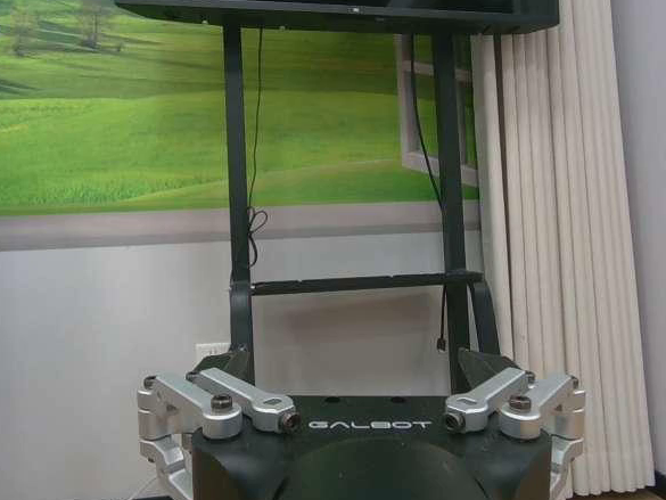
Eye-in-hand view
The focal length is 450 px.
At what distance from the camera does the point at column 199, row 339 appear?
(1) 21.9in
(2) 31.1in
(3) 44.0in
3
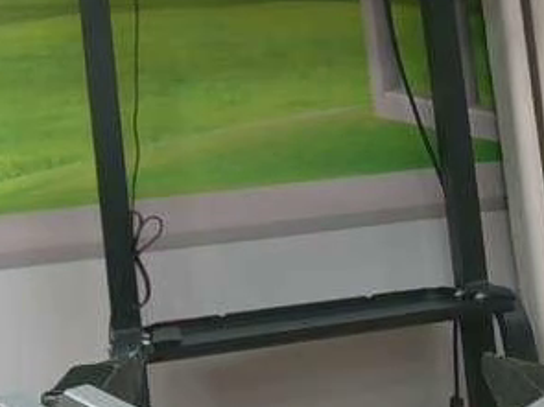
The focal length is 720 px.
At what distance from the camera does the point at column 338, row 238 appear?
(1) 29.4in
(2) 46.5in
2
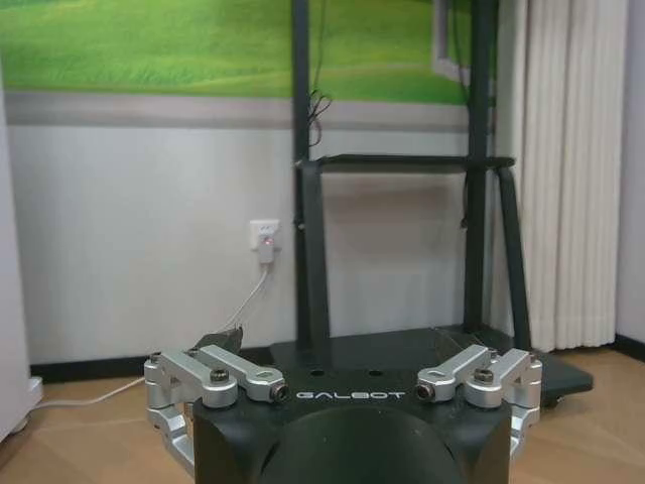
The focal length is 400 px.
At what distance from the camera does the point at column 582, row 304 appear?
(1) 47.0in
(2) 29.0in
1
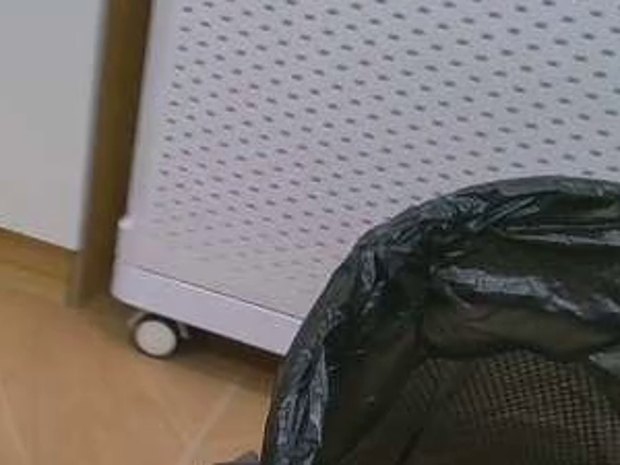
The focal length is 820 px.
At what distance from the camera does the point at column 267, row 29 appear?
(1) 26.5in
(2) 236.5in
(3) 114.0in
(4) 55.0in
1
